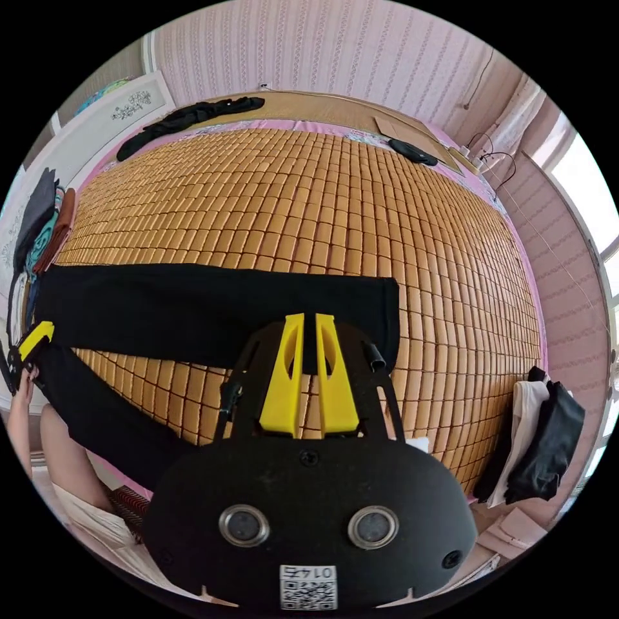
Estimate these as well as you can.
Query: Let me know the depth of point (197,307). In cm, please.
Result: 18.1 cm
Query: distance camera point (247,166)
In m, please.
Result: 0.263 m
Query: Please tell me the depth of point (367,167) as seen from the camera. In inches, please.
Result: 11.5 in
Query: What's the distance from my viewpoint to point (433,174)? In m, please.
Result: 0.332 m
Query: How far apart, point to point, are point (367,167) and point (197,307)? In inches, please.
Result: 16.0 in
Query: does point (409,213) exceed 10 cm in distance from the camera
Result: Yes
